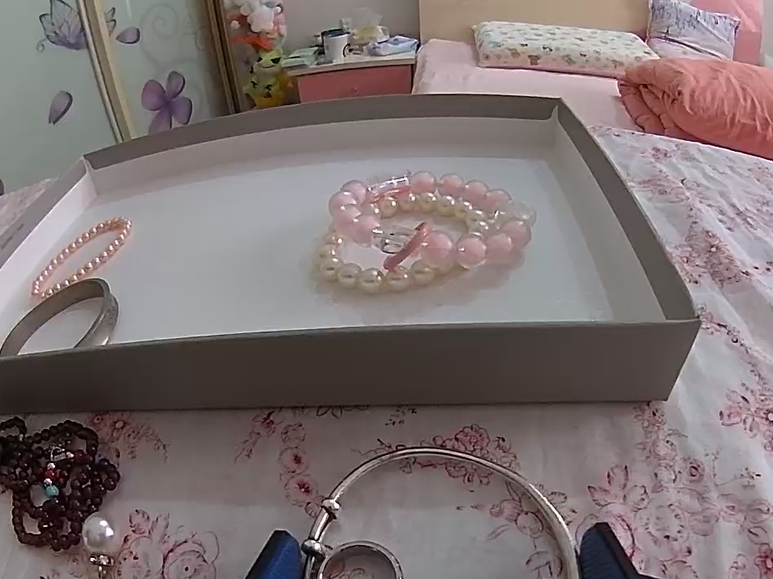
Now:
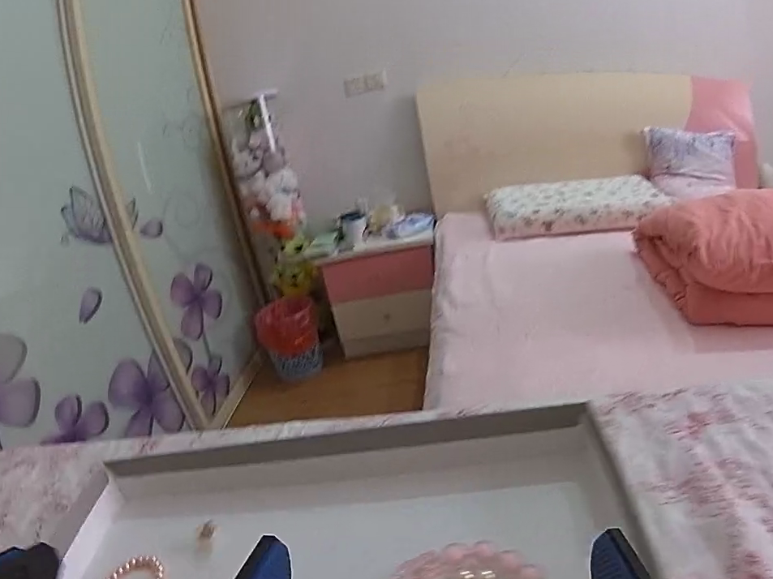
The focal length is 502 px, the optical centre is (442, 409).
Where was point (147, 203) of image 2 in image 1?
[126, 14]
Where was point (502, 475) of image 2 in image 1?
[473, 148]
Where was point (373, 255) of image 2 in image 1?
[351, 69]
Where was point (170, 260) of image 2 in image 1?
[144, 67]
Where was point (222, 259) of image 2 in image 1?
[197, 70]
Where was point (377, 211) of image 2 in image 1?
[361, 30]
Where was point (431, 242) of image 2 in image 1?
[413, 61]
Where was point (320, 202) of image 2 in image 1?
[303, 24]
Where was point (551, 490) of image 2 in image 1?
[519, 162]
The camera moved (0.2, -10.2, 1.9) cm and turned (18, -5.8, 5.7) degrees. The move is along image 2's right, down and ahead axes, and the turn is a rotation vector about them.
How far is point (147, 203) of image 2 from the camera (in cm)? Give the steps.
In image 1: (126, 14)
Lens distortion: too large to triangulate
Estimated depth ≈ 137.8 cm
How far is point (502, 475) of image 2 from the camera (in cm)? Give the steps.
In image 1: (473, 148)
Lens distortion: too large to triangulate
Estimated depth ≈ 27.5 cm
